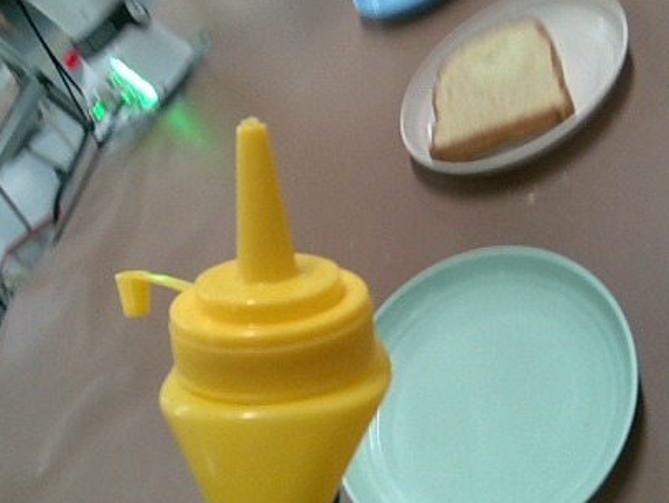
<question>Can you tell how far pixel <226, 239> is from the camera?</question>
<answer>69.0 centimetres</answer>
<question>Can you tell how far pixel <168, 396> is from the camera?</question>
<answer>10.8 centimetres</answer>
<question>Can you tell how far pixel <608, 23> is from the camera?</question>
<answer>50.3 centimetres</answer>
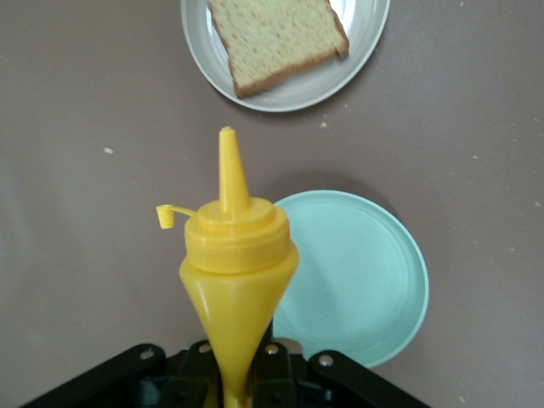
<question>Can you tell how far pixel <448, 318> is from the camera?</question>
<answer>33.6 centimetres</answer>
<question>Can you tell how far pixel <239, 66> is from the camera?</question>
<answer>31.7 centimetres</answer>
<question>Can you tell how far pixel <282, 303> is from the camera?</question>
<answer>37.7 centimetres</answer>
